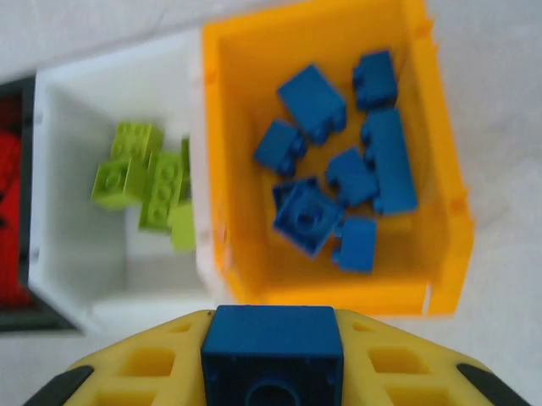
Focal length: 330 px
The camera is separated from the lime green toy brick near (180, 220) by 0.230 metres.
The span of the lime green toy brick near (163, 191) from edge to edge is 0.027 metres.
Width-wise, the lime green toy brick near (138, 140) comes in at 0.036 metres.
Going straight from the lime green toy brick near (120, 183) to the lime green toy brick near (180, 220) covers 0.055 metres.
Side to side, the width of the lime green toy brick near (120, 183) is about 0.036 metres.
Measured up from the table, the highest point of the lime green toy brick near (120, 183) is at 0.040 metres.
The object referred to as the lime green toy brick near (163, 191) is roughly 0.062 metres long.
